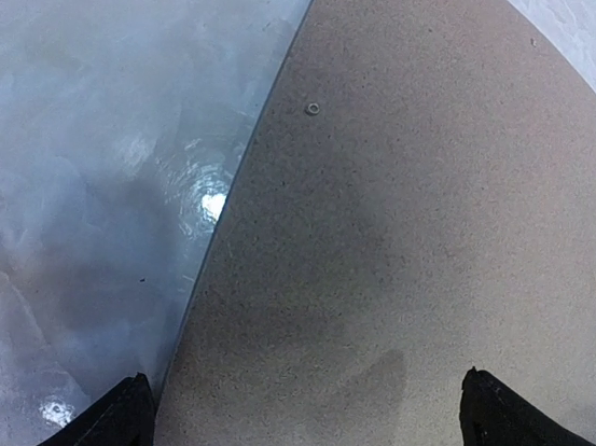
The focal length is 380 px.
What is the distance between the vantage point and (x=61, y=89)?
0.093 metres

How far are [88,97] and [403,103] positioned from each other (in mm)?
105

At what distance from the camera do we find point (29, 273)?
9.0 cm

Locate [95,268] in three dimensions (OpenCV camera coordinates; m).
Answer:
(-0.057, 0.013, 0.097)

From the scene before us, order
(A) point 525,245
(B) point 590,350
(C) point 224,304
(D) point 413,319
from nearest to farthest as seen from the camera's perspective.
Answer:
1. (C) point 224,304
2. (D) point 413,319
3. (A) point 525,245
4. (B) point 590,350

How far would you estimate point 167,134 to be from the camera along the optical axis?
104 millimetres

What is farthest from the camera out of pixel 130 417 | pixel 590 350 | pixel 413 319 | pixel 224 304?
pixel 590 350

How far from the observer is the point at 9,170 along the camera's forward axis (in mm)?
88

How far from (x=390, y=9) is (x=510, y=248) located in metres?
0.111

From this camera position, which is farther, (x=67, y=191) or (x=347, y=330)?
(x=347, y=330)

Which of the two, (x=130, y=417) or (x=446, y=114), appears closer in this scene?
(x=130, y=417)

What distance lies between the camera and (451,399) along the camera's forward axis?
0.439ft

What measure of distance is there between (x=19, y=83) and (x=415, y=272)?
14.5cm

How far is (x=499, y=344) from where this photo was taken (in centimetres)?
14.3

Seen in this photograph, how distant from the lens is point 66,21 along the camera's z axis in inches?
3.65

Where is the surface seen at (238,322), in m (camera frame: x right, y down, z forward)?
(-0.017, 0.029, 0.108)

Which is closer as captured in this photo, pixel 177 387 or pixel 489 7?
pixel 177 387

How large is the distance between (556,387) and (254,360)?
16.8 centimetres

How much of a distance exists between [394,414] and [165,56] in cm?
14.4

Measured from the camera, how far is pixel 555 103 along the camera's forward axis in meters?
0.165

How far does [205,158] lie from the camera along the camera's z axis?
0.107m

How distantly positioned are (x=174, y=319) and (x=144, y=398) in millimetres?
25

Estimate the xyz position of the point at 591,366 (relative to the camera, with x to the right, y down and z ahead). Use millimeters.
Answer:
(180, 90, 174)
